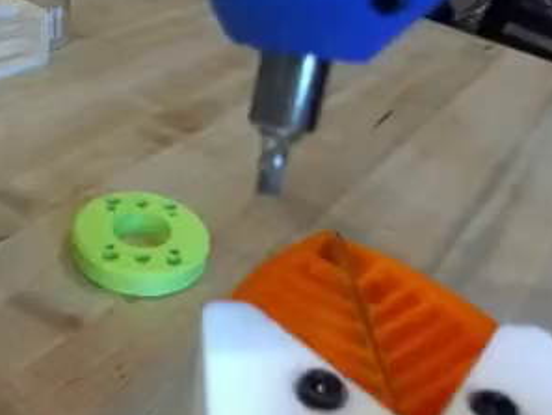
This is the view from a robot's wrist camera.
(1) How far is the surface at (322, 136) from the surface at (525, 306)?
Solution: 23.0 cm
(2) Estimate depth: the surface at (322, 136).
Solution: 63.2 cm
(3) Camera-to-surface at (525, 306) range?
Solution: 49.0 cm
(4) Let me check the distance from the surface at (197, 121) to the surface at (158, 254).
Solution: 22.2 cm
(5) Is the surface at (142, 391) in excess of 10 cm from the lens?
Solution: yes
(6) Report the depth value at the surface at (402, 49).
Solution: 86.9 cm
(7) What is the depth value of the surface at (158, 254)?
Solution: 41.0 cm
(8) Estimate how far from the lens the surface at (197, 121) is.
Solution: 60.6 cm
